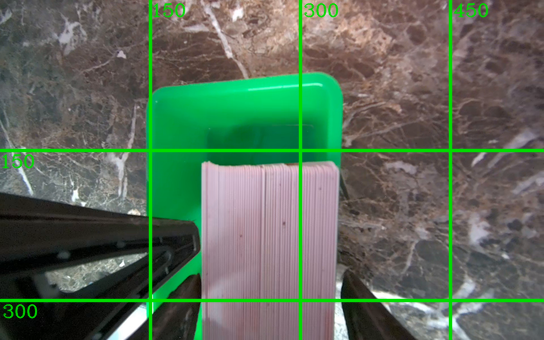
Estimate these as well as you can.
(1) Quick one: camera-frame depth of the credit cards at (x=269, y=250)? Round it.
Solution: about 8 cm
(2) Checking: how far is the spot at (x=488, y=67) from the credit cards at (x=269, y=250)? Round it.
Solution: about 14 cm
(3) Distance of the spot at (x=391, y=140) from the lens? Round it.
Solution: about 11 cm
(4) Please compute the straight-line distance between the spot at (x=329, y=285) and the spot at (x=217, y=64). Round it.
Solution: about 14 cm
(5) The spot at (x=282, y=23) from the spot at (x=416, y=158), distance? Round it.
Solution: about 11 cm
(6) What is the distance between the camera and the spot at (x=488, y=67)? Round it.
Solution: about 10 cm
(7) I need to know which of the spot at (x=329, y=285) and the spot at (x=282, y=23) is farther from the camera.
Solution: the spot at (x=282, y=23)
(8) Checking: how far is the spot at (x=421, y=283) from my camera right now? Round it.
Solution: about 11 cm
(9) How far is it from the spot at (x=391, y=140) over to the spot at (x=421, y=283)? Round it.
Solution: about 8 cm
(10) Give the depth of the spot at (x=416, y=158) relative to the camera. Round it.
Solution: about 11 cm
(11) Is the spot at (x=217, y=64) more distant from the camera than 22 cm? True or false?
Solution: false
